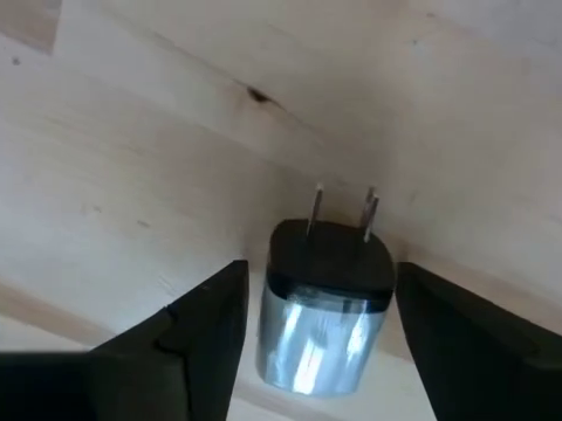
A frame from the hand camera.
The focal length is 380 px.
Estimate how far the spot at pixel column 495, row 271 lies from the white plug adapter at column 324, row 306 in the physical scene. In centimetres, please. Around 5.4 centimeters.
How far back from the lens is the spot at pixel column 239, row 229, in centimetres? Around 10.7 centimeters.
I'd like the distance from the camera to the white plug adapter at column 324, row 306. In centimetres, please. Around 9.0 centimeters.
